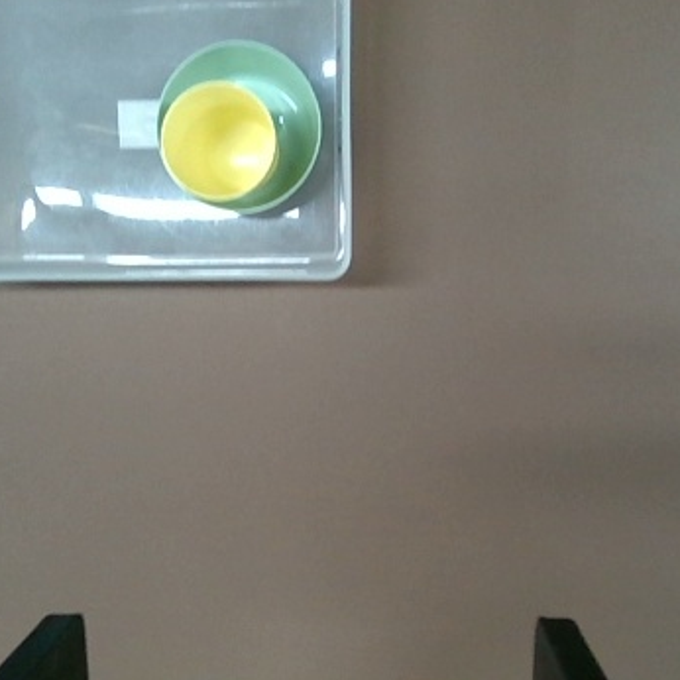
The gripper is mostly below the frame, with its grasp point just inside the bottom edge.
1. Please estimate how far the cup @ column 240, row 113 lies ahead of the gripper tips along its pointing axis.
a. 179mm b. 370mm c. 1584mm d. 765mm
b
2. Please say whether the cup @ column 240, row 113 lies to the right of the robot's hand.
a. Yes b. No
b
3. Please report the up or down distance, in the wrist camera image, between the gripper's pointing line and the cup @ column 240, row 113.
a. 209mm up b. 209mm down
a
